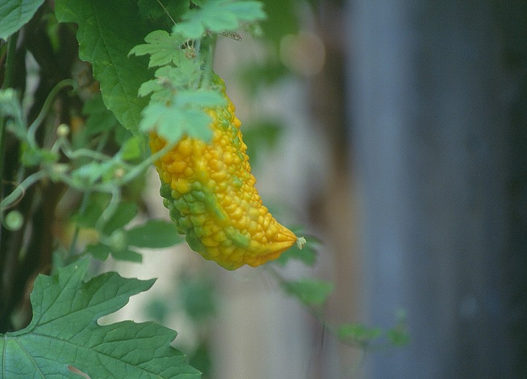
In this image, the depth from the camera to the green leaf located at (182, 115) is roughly 47.3cm.
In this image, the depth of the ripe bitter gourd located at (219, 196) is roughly 54.1cm.
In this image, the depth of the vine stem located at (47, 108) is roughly 71.7cm.
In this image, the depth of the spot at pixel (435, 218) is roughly 92.7cm.
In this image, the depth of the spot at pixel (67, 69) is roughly 70.9cm.
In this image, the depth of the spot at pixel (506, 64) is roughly 86.9cm.
